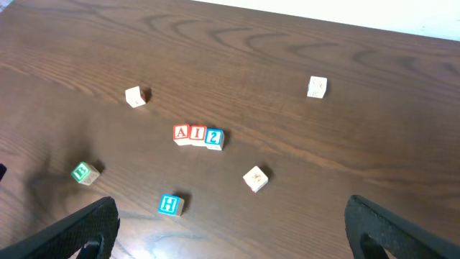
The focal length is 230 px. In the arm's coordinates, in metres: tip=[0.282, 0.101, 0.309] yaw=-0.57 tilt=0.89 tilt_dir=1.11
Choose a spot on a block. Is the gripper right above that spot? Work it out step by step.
Block: at (85, 173)
Where the gripper would land: (255, 235)
Gap right in the image: about -0.310 m
Gap up in the image: about 0.103 m
Image right, in the arm's axes = (cos(yaw), sin(yaw)) = (cos(-0.57), sin(-0.57)) = (0.842, -0.540)
Image up, in the arm's axes = (-sin(yaw), cos(yaw)) = (0.540, 0.842)
Move = gap right * image right + gap up * image up = -0.310 * (0.842, -0.540) + 0.103 * (0.540, 0.842) = (-0.205, 0.254) m
Target = tip + move = (0.282, 0.101) + (-0.205, 0.254) = (0.077, 0.355) m
Distance to move = sqrt((-0.205)^2 + 0.254^2) = 0.326 m
Lined up (within 0.02 m)? 0.326 >= 0.02, so no
